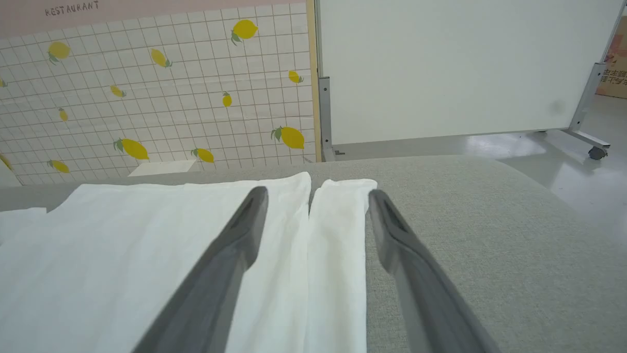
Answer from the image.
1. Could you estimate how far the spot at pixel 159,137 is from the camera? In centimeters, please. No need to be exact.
about 91 cm
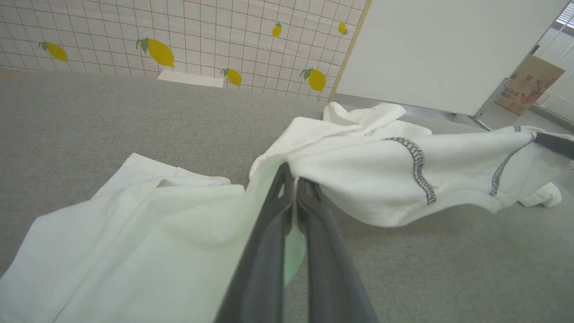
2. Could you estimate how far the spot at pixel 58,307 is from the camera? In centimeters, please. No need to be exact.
about 12 cm
